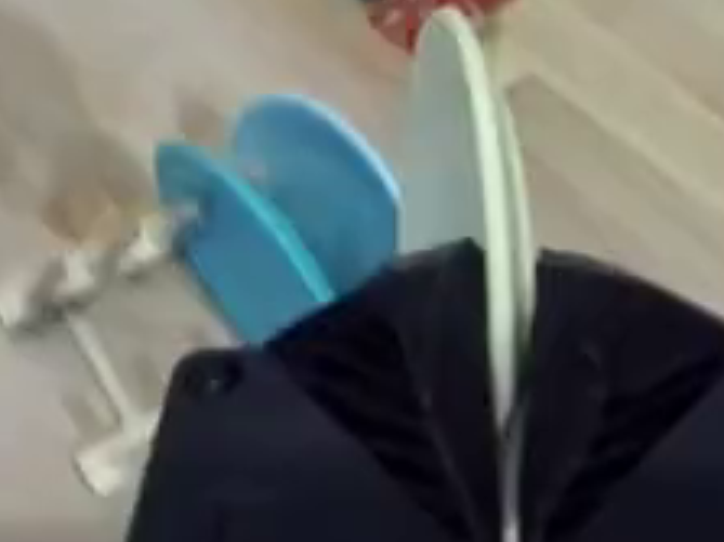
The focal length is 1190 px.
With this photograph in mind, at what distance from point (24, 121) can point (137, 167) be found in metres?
0.045

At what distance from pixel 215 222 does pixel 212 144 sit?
88 millimetres

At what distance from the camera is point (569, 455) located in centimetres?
13.6

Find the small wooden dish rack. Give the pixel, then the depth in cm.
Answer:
(95,290), 45.5 cm

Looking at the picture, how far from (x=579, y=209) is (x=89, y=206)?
220mm

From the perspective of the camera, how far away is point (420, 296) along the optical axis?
16.8 cm

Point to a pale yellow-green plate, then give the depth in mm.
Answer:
(482, 160), 189 mm

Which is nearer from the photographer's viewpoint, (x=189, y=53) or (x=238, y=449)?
(x=238, y=449)

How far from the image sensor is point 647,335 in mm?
156

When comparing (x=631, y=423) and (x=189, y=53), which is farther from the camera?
(x=189, y=53)

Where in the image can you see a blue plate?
(293, 206)

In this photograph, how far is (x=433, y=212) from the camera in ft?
0.697

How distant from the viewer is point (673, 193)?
570mm

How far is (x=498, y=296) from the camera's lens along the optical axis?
177 mm

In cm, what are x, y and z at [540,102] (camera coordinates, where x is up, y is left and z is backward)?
(8.0, -8.5, -55.2)

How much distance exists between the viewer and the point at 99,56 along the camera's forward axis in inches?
18.98

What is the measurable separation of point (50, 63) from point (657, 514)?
39.8 centimetres

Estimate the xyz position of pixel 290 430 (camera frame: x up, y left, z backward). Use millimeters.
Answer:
(-18, 8, -141)

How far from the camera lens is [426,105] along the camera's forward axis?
0.217m
